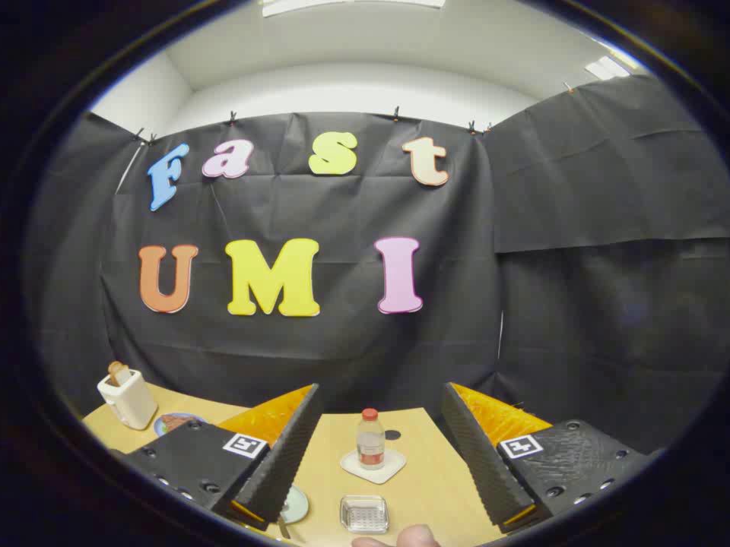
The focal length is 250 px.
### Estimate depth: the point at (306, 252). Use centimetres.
85.7cm

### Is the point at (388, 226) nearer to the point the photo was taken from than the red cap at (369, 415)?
no

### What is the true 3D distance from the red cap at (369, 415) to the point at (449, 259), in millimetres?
753mm

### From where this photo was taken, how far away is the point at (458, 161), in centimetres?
98.7cm

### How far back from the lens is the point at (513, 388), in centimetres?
74.7cm

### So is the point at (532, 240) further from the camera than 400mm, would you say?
yes

